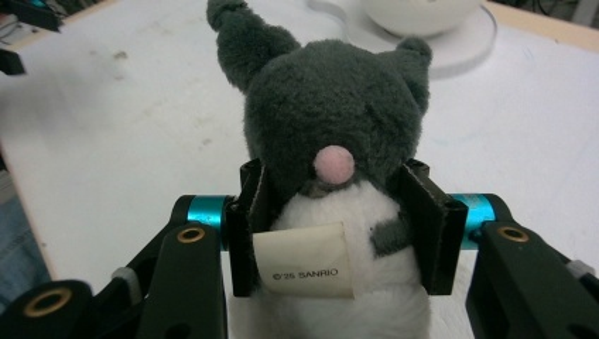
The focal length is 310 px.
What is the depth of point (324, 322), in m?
0.071
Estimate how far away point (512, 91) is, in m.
0.291
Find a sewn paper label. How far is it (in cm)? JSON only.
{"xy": [303, 259], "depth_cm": 6.9}
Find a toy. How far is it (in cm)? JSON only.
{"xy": [338, 96], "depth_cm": 7.9}
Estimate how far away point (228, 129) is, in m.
0.309
